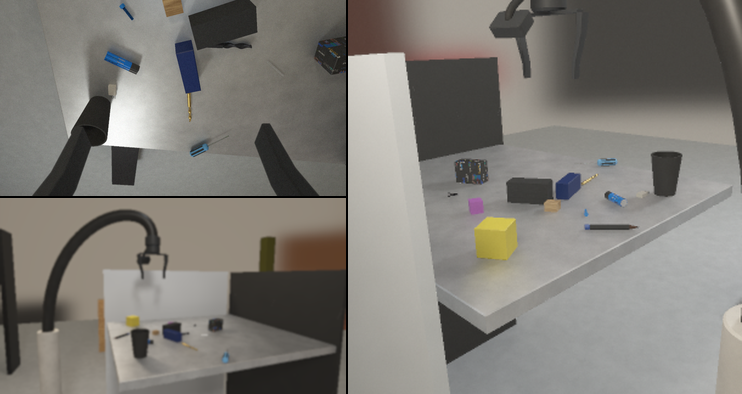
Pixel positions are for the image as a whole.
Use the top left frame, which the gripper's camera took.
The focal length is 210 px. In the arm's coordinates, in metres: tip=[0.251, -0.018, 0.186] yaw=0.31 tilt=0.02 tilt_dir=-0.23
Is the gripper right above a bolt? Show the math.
Bolt: at (126, 10)
Where the gripper would land: (167, 4)
Gap right in the picture ≈ -0.066 m
Gap up in the picture ≈ -0.013 m
Picture right, in the arm's axes = (cos(yaw), sin(yaw)) = (cos(0.31), sin(0.31)) = (0.952, 0.305)
Picture up, in the arm's axes = (-sin(yaw), cos(yaw)) = (-0.305, 0.952)
Move = gap right × picture right + gap up × picture up = -0.066 × (0.952, 0.305) + (-0.013) × (-0.305, 0.952) = (-0.059, -0.033) m
Target = tip + move = (0.251, -0.018) + (-0.059, -0.033) = (0.192, -0.051) m
Length of the move = √((-0.059)² + (-0.033)²) = 0.068 m
Lined up (within 0.02 m)? 0.068 ≥ 0.02, so no
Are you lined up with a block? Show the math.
Block: at (172, 7)
Where the gripper would land: (167, 4)
Gap right in the picture ≈ 0.009 m
Gap up in the picture ≈ -0.005 m
Picture right, in the arm's axes = (cos(yaw), sin(yaw)) = (cos(0.31), sin(0.31)) = (0.952, 0.305)
Picture up, in the arm's axes = (-sin(yaw), cos(yaw)) = (-0.305, 0.952)
Move = gap right × picture right + gap up × picture up = 0.009 × (0.952, 0.305) + (-0.005) × (-0.305, 0.952) = (0.010, -0.002) m
Target = tip + move = (0.251, -0.018) + (0.010, -0.002) = (0.261, -0.020) m
Length of the move = √(0.010² + (-0.002)²) = 0.010 m
Lined up (within 0.02 m)? 0.010 < 0.02, so yes
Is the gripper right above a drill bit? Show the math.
Drill bit: at (231, 45)
Where the gripper would land: (167, 4)
Gap right in the picture ≈ 0.116 m
Gap up in the picture ≈ -0.077 m
Picture right, in the arm's axes = (cos(yaw), sin(yaw)) = (cos(0.31), sin(0.31)) = (0.952, 0.305)
Picture up, in the arm's axes = (-sin(yaw), cos(yaw)) = (-0.305, 0.952)
Move = gap right × picture right + gap up × picture up = 0.116 × (0.952, 0.305) + (-0.077) × (-0.305, 0.952) = (0.134, -0.038) m
Target = tip + move = (0.251, -0.018) + (0.134, -0.038) = (0.385, -0.056) m
Length of the move = √(0.134² + (-0.038)²) = 0.139 m
Lined up (within 0.02 m)? 0.139 ≥ 0.02, so no
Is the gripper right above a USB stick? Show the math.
USB stick: at (112, 91)
Where the gripper would land: (167, 4)
Gap right in the picture ≈ -0.121 m
Gap up in the picture ≈ -0.174 m
Picture right, in the arm's axes = (cos(yaw), sin(yaw)) = (cos(0.31), sin(0.31)) = (0.952, 0.305)
Picture up, in the arm's axes = (-sin(yaw), cos(yaw)) = (-0.305, 0.952)
Move = gap right × picture right + gap up × picture up = -0.121 × (0.952, 0.305) + (-0.174) × (-0.305, 0.952) = (-0.062, -0.203) m
Target = tip + move = (0.251, -0.018) + (-0.062, -0.203) = (0.189, -0.221) m
Length of the move = √((-0.062)² + (-0.203)²) = 0.212 m
Lined up (within 0.02 m)? 0.212 ≥ 0.02, so no
